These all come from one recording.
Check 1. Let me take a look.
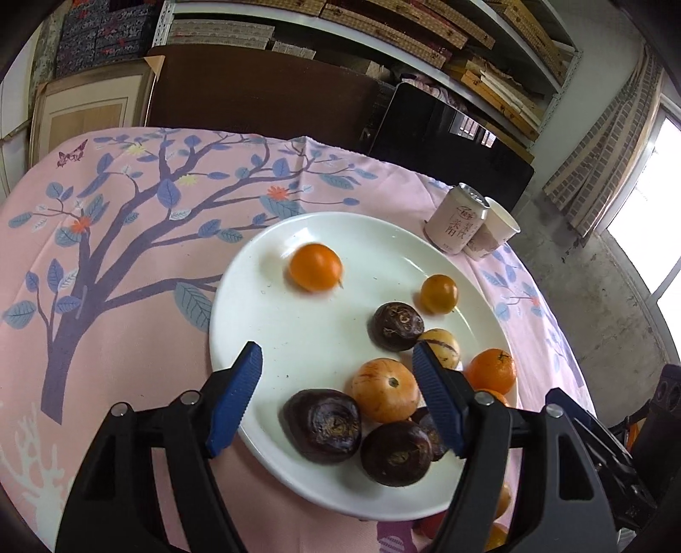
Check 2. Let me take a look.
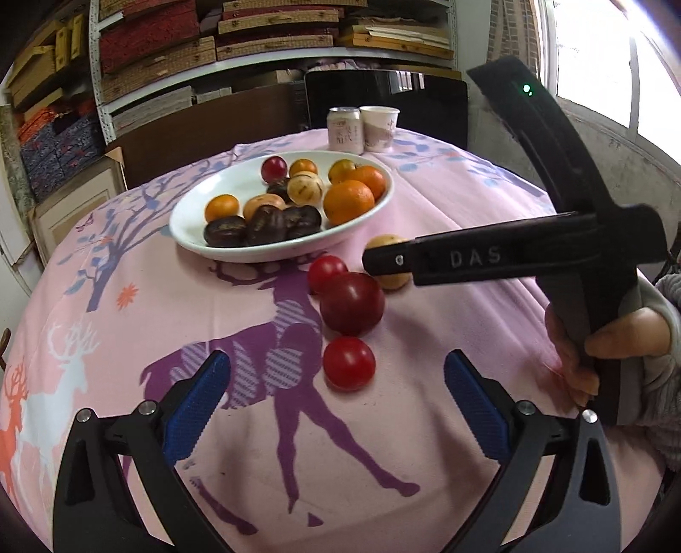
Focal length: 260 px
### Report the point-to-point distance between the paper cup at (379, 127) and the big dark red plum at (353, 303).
391 mm

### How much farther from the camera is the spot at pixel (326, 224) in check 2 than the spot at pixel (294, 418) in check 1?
134 mm

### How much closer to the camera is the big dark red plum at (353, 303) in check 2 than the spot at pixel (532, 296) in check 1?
199 mm

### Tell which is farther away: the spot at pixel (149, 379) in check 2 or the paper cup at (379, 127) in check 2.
the paper cup at (379, 127) in check 2

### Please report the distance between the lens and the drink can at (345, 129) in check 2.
396 mm

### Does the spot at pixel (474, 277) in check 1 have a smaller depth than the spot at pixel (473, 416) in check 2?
no

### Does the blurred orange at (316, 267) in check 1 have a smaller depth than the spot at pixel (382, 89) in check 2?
yes

